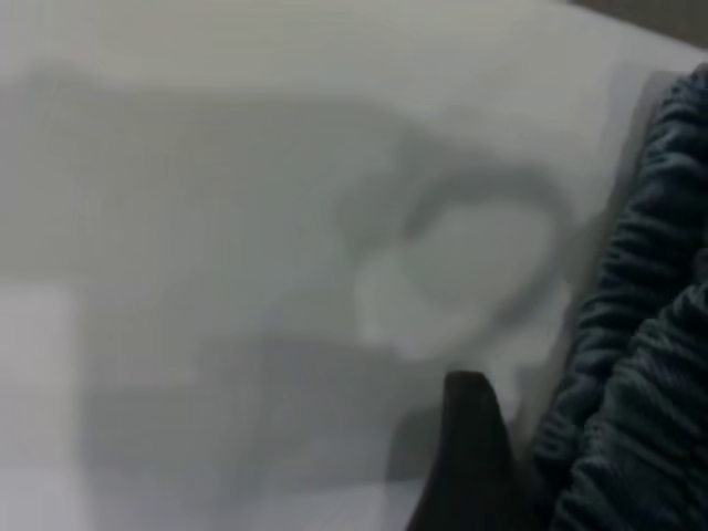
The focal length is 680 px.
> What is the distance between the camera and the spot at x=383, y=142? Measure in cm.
It's 12.6cm away.
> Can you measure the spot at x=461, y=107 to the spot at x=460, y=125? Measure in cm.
Somewhere around 0.4cm.
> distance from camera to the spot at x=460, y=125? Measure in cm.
Depth: 13.2cm.
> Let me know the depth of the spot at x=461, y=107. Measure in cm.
Roughly 13.2cm from the viewpoint.
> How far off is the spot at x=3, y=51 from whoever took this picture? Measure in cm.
It's about 10.3cm away.
